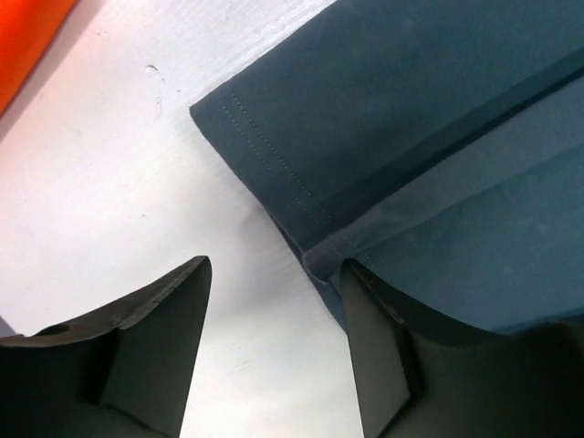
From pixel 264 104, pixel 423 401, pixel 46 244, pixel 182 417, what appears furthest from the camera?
pixel 46 244

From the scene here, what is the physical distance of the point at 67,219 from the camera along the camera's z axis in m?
0.199

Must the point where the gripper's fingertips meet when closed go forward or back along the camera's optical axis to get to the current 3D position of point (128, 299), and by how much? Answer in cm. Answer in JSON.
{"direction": "back", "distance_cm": 5.2}

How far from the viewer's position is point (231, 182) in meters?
0.171

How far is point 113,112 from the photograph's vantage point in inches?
6.68

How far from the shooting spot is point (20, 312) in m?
0.234

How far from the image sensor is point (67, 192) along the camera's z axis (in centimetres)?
19.2

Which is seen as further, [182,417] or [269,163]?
[269,163]

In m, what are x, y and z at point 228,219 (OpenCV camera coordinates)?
(-0.030, -0.003, 0.179)

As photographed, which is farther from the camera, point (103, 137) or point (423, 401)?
point (103, 137)

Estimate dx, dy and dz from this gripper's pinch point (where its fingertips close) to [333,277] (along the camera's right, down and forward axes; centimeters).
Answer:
(2.7, 0.9, 2.5)

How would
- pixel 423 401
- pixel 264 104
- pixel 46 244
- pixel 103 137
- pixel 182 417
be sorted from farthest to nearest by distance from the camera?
pixel 46 244, pixel 103 137, pixel 264 104, pixel 182 417, pixel 423 401

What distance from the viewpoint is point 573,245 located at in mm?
148

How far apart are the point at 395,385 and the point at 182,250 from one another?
0.140 m

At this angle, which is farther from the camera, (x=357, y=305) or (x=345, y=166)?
(x=345, y=166)

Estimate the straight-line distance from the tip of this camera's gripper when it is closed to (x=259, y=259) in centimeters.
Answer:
3.6

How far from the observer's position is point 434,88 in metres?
0.131

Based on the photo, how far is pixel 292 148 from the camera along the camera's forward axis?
0.483 feet

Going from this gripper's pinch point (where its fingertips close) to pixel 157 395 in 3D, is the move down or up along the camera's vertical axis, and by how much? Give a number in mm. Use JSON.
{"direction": "down", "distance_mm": 29}

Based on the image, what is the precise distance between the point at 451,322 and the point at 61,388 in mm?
77

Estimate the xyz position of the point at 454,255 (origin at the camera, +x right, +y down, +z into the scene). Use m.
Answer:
(0.073, 0.013, 0.156)

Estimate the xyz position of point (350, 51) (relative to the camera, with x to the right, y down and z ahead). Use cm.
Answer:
(2.3, -6.4, 13.1)

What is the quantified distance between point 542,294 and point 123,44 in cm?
21.8

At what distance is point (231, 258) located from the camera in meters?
0.187

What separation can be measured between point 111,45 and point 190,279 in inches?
4.47

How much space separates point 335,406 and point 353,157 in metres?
0.150

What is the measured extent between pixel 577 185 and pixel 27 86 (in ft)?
0.813
